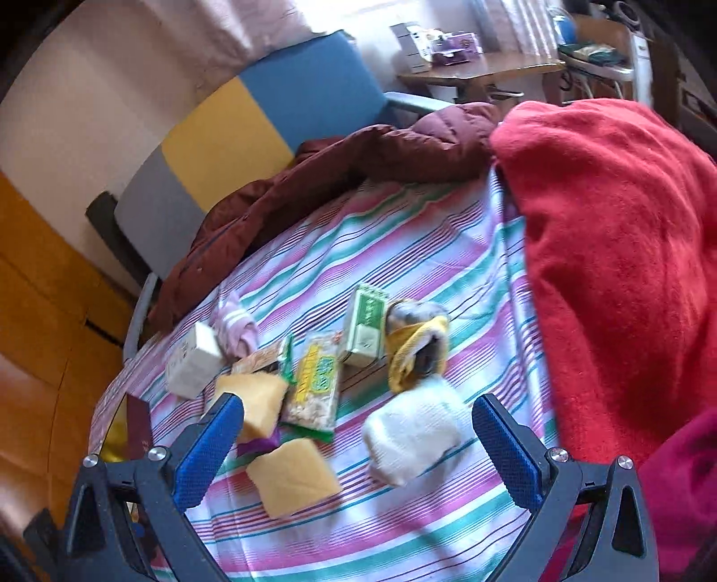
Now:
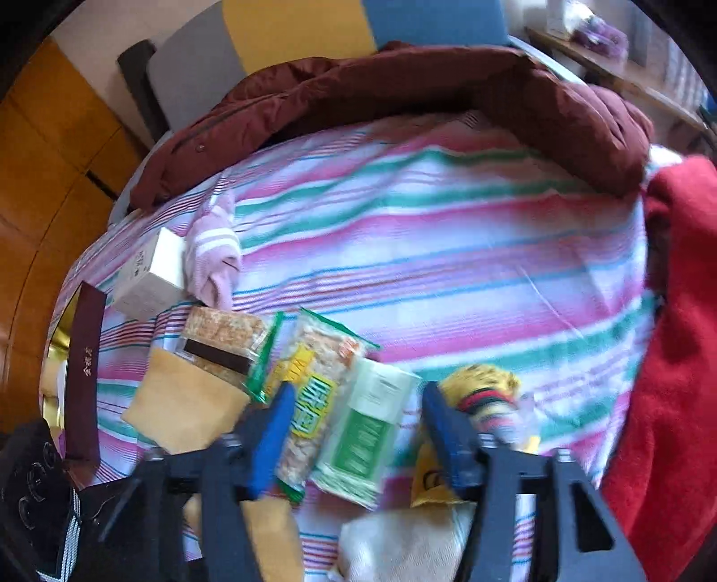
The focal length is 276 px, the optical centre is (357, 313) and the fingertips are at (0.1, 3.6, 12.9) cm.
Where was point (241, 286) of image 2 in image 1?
[261, 342]
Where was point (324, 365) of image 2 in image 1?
[325, 350]
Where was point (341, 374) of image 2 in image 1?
[336, 350]
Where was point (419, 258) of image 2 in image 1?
[360, 280]
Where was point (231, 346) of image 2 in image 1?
[267, 363]
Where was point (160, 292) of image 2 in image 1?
[205, 365]
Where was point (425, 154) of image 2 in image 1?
[345, 222]
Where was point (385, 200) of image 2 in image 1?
[330, 259]
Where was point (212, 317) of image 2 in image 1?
[249, 358]
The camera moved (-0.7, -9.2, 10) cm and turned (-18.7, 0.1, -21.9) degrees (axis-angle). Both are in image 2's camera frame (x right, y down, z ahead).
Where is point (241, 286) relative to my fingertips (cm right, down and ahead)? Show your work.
Match in image 1: (261, 342)
Lens distortion: small
With the camera's turn undone = (261, 342) rotated by (18.7, -0.1, 21.9) degrees = (270, 213)
Disparity in y = 213 - 286 = -73 px
Pixels from centre = 213 - 313 = -100 px
Depth = (focal length · move down - pixels from centre · move ahead) / disparity = (276 · (-9.2) - (-100) · 10) / (-73) = (-2539.2 - (-1000)) / (-73) = -1539.2 / (-73) = 21.1 cm
Right of the camera ≈ -9.5 cm
Down from the camera ≈ -2.2 cm
Offset = (right, down, depth) - fingertips = (-9.5, -2.2, 21.1) - (0.1, 3.6, 12.9) = (-9.6, -5.8, 8.2) cm
Is that point where the fingertips would close? no
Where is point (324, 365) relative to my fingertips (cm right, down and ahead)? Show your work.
Match in image 1: (325, 350)
Lens distortion: small
With the camera's turn undone = (325, 350) rotated by (18.7, -0.1, 21.9) degrees = (330, 246)
Disparity in y = 246 - 365 = -119 px
Pixels from centre = 246 - 313 = -67 px
Depth = (focal length · move down - pixels from centre · move ahead) / disparity = (276 · (-9.2) - (-67) · 10) / (-119) = (-2539.2 - (-670)) / (-119) = -1869.2 / (-119) = 15.7 cm
Right of the camera = (x - centre x) · depth / focal length = (324 - 357) · 15.7 / 276 = -1.9 cm
Down from the camera = (y - centre y) · depth / focal length = (365 - 313) · 15.7 / 276 = 3.0 cm
Offset = (right, down, depth) - fingertips = (-1.9, 3.0, 15.7) - (0.1, 3.6, 12.9) = (-2.0, -0.6, 2.8) cm
Is that point where the fingertips would close? no
